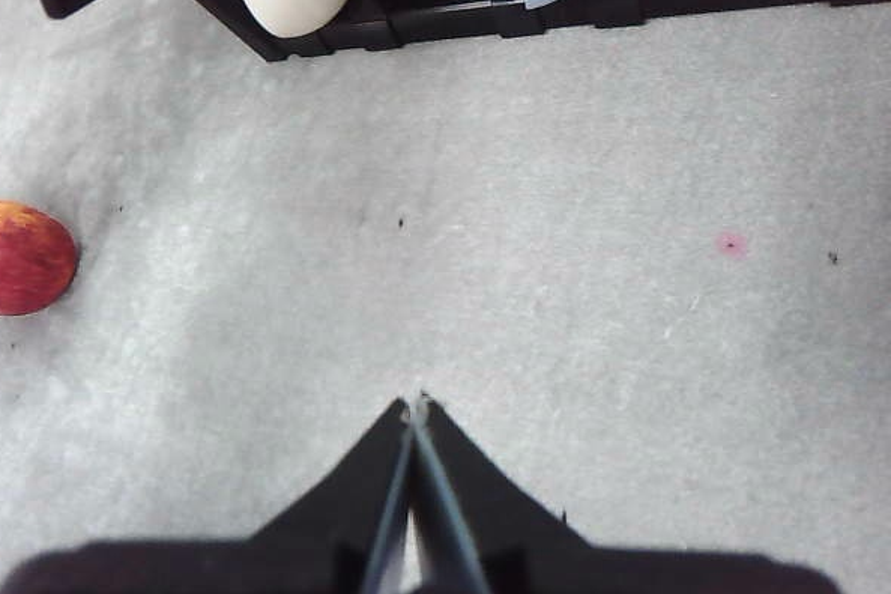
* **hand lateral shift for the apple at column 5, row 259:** 25 centimeters left.
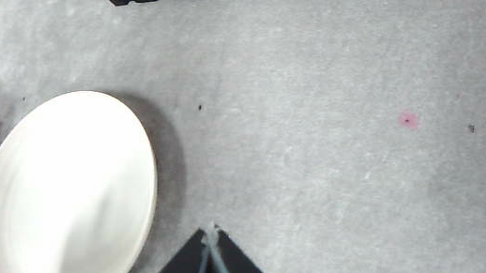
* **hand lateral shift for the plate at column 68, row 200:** 14 centimeters left.
